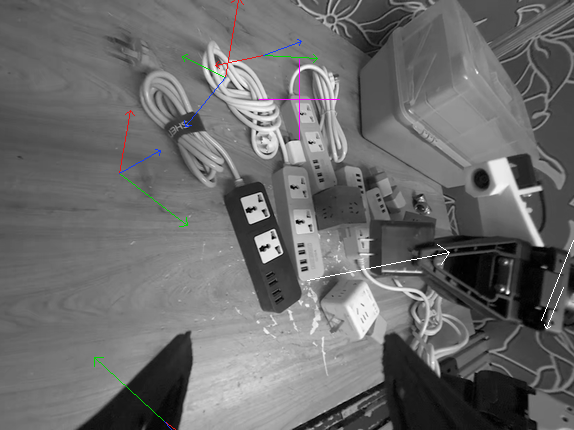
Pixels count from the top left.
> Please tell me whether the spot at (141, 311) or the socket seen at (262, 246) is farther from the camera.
the socket seen at (262, 246)
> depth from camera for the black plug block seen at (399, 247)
~21.9 cm
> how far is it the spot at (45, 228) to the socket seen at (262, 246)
~21.1 cm
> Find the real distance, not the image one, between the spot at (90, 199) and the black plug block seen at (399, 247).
~30.2 cm
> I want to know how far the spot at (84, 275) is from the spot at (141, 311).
~6.1 cm
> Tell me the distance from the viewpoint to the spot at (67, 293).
~21.6 cm
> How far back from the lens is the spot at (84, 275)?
~22.5 cm
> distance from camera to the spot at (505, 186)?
~23.5 cm
